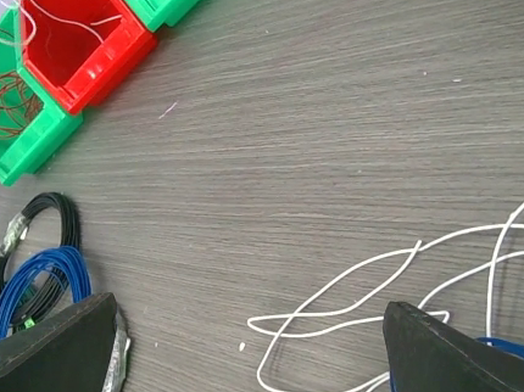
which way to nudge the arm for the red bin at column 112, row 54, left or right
Left
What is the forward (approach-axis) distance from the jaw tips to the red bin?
353 mm
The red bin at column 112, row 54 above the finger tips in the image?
Yes
